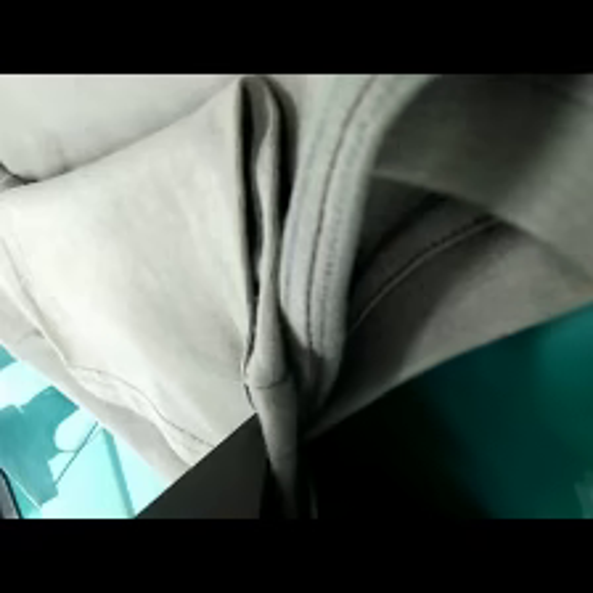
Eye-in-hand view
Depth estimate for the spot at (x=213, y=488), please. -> Its depth is about 11.4 cm.
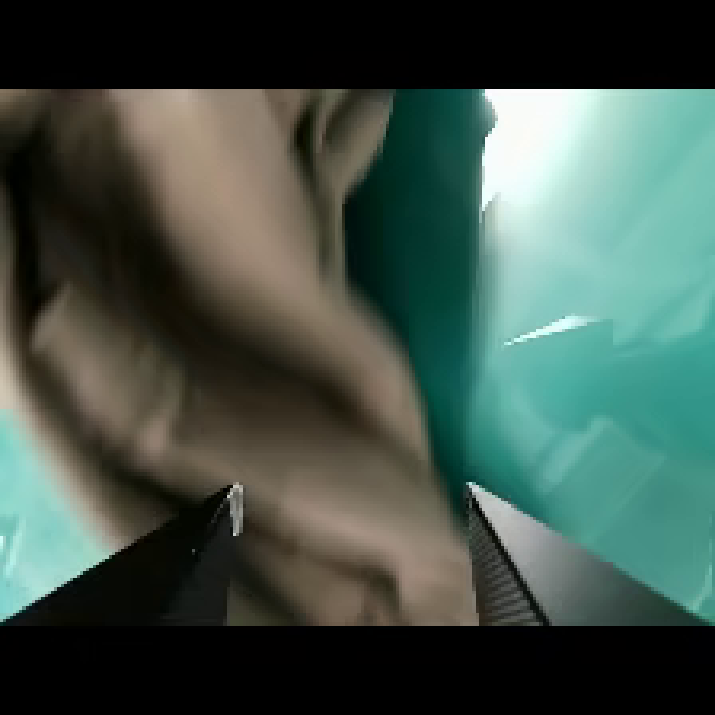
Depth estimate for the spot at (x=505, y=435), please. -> Its depth is about 24.3 cm.
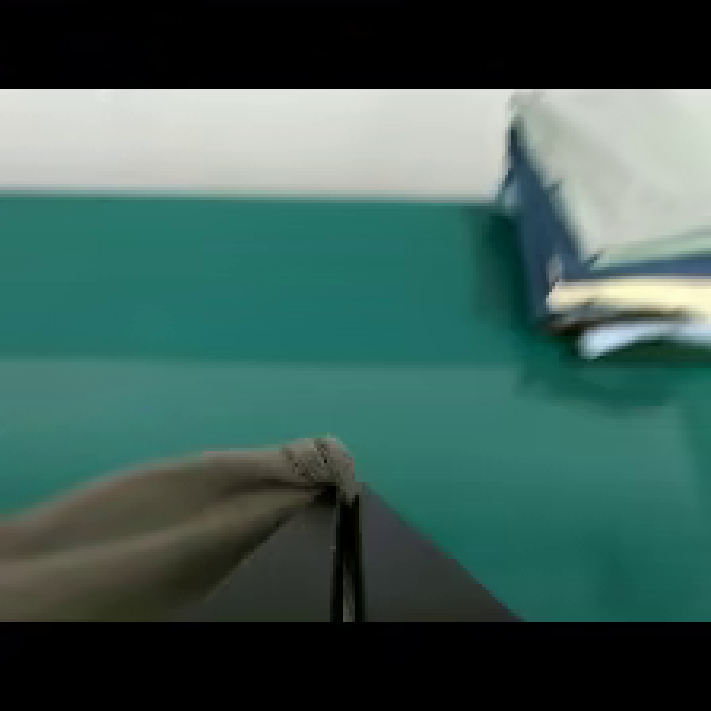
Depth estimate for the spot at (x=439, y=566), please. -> Its depth is about 12.3 cm.
